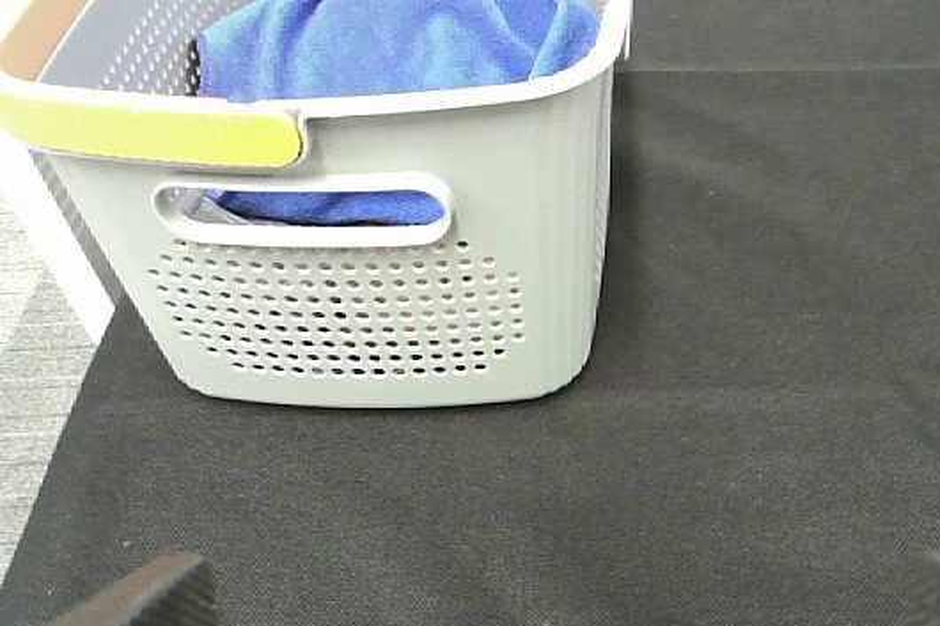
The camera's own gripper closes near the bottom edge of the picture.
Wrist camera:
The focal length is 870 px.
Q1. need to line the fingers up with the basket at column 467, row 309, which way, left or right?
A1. left

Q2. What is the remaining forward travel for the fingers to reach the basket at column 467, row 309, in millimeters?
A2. 305

